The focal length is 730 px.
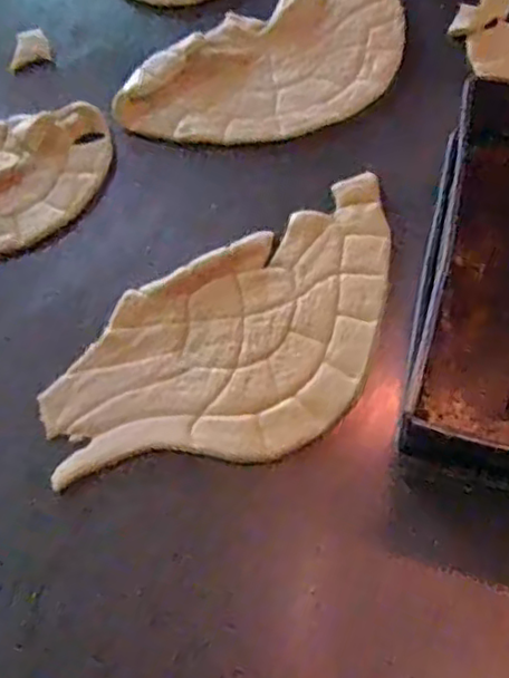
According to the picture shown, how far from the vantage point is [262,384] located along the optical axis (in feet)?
2.27

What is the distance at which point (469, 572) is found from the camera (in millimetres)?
579

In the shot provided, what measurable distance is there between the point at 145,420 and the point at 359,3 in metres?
0.60

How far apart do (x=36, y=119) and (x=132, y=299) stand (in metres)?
0.29

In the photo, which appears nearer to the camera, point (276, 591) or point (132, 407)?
point (276, 591)

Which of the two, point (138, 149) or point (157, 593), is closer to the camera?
point (157, 593)

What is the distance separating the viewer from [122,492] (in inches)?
26.59

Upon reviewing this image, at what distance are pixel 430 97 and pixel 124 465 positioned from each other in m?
0.55

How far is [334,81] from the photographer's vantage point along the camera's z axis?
2.832 ft

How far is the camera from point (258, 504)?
64.7cm

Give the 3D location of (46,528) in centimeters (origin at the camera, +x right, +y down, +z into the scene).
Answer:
(-18.5, 17.0, 68.2)

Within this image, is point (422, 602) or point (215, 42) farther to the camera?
point (215, 42)

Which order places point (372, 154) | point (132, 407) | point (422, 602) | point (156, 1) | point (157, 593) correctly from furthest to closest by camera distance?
point (156, 1) → point (372, 154) → point (132, 407) → point (157, 593) → point (422, 602)

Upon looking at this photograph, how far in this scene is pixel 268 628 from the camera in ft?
1.97

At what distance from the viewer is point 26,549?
0.68 meters

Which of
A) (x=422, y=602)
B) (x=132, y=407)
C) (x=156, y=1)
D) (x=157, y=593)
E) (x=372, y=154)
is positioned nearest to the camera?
(x=422, y=602)

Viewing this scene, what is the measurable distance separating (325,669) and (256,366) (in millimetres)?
272

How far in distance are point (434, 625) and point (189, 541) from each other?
0.22 m

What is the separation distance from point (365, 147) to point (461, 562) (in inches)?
19.16

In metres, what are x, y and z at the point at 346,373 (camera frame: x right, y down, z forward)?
(0.088, 0.032, 0.686)

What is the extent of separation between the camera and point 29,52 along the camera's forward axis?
96.2 centimetres

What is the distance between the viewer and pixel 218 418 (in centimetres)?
68.6

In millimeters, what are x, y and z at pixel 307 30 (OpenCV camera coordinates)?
(67, -390, 902)
